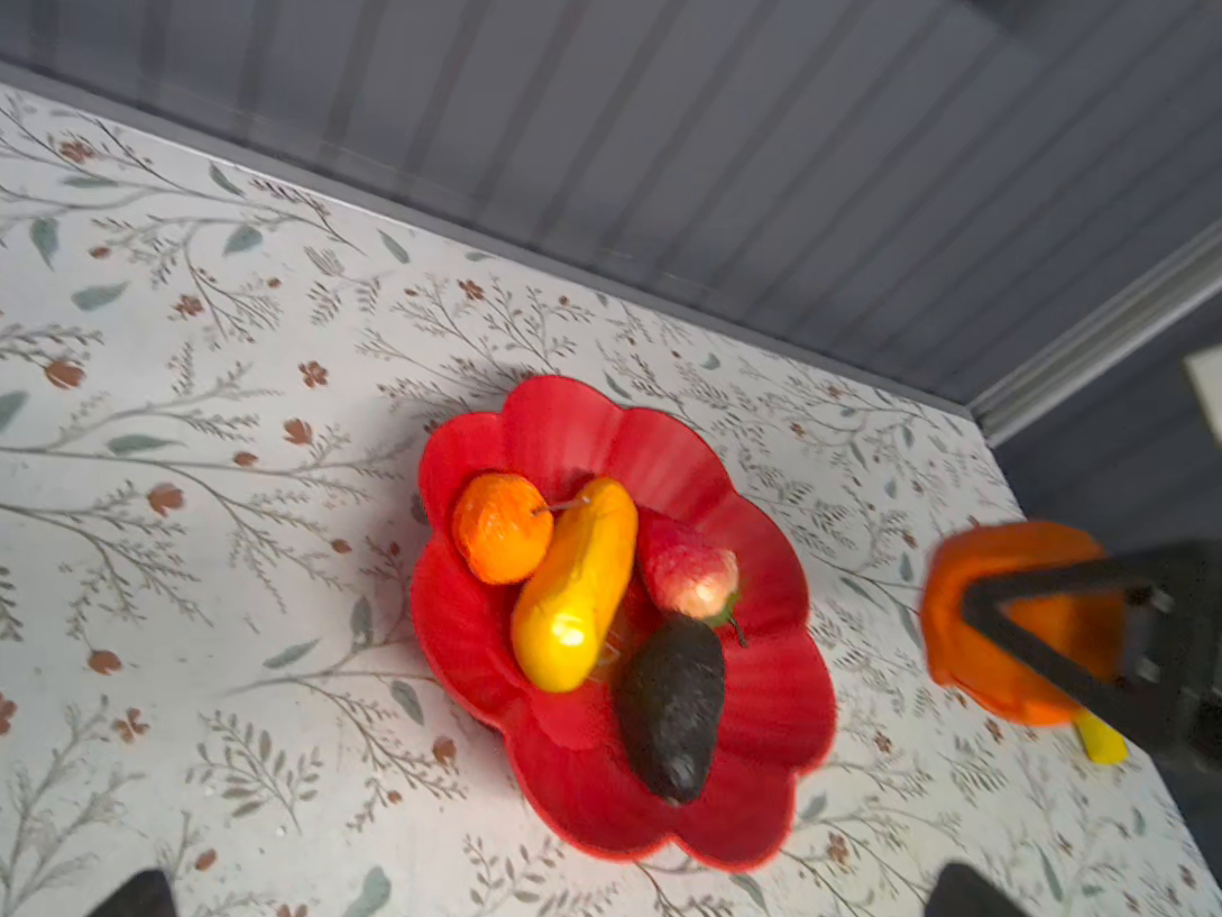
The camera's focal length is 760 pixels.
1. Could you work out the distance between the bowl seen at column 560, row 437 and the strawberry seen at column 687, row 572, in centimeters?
~10.5 cm
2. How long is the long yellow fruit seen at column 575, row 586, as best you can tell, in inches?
~4.5 in
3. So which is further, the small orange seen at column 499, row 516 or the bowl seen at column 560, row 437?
the bowl
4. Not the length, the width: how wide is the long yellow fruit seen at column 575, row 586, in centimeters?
~4.4 cm
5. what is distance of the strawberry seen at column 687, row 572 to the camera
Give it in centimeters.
~41.0 cm
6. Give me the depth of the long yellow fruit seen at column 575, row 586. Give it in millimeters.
~367 mm
